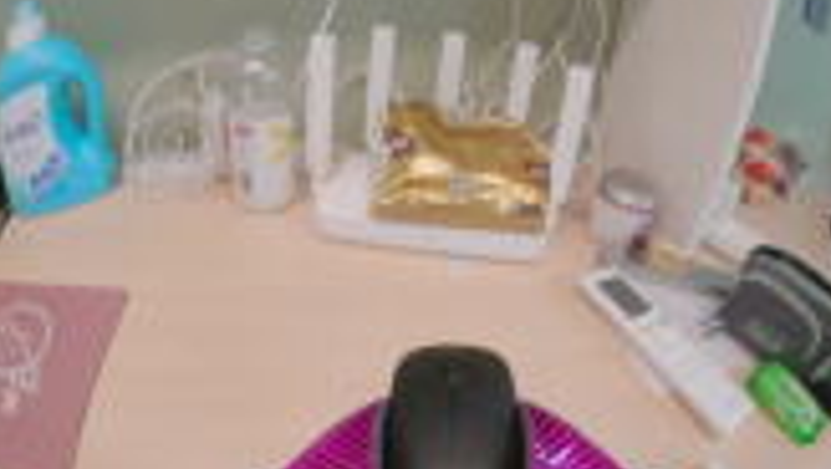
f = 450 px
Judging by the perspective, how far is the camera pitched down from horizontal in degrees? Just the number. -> 35
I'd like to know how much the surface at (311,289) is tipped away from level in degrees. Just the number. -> 0
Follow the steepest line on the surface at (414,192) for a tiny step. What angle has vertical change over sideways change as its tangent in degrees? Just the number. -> 54
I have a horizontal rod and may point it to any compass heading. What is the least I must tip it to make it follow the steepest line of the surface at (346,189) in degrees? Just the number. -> 3
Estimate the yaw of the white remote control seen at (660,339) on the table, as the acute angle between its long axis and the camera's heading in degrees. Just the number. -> 33
